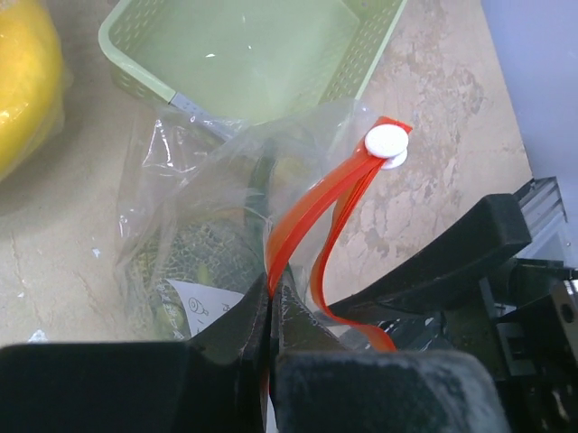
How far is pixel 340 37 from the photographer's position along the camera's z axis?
0.448 m

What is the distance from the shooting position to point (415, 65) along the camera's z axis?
517 mm

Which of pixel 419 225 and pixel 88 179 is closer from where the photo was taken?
pixel 88 179

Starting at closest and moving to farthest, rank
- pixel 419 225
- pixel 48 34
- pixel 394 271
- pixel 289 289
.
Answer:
pixel 289 289
pixel 394 271
pixel 48 34
pixel 419 225

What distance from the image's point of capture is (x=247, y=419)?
0.203 ft

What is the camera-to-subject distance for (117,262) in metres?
0.324

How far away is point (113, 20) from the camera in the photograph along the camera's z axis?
0.251m

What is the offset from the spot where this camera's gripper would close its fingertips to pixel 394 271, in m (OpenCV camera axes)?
(0.056, 0.000, 0.019)

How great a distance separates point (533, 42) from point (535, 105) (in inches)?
4.24

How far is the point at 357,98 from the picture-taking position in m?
0.356

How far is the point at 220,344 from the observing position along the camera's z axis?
0.253ft

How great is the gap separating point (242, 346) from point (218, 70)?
357mm

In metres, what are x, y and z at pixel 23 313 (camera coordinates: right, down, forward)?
(-0.226, 0.078, 0.290)

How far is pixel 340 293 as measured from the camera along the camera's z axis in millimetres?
444

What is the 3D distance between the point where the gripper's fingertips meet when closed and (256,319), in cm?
5.4

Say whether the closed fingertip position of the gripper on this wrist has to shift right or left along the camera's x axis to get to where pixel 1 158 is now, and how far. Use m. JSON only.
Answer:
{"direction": "left", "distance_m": 0.176}

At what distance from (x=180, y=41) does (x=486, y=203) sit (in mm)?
342

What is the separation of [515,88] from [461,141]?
0.208 meters

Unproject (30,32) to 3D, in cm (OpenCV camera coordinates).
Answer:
(-16.5, -11.7, 21.8)

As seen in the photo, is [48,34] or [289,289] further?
[48,34]

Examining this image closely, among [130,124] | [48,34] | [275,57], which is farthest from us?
[275,57]

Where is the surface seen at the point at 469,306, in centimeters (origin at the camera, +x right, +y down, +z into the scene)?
(8.6, 4.3, 17.2)

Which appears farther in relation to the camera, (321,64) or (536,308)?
(321,64)

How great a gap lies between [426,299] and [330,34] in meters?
0.386

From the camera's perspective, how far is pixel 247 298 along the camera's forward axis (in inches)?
4.41

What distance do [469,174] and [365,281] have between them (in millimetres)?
269

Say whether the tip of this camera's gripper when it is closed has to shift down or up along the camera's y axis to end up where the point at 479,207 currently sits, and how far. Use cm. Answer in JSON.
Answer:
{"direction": "up", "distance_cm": 2.9}
